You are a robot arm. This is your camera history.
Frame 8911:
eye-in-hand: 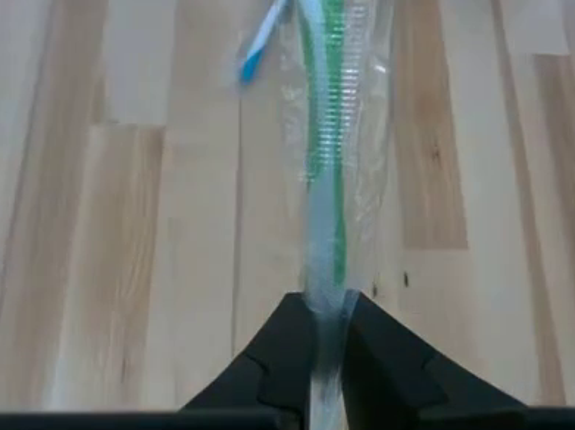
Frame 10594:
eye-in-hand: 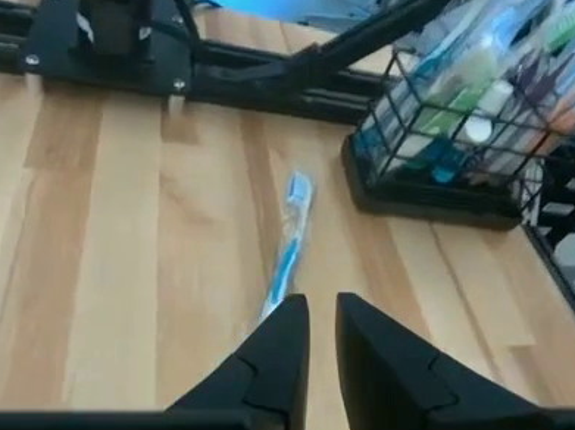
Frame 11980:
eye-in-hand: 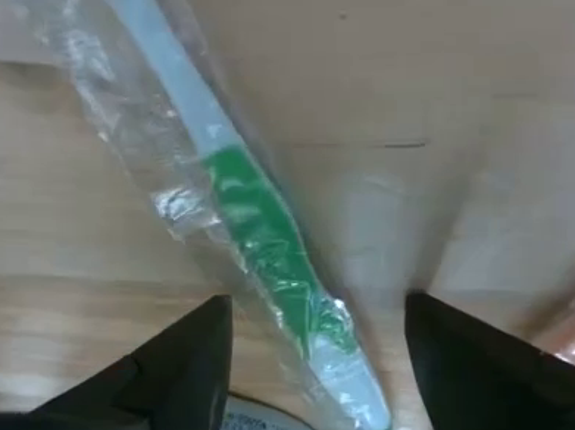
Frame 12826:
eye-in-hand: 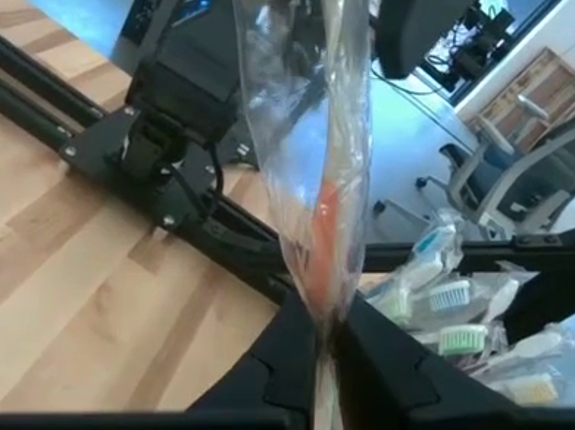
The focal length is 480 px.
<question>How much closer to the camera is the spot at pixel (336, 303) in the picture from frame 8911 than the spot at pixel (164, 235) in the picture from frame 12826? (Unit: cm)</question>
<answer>35.8 centimetres</answer>
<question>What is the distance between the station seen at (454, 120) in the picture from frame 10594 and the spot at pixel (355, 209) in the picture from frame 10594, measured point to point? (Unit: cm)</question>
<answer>9.9 centimetres</answer>
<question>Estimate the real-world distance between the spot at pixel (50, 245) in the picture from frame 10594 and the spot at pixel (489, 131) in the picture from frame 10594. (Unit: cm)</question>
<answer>30.4 centimetres</answer>
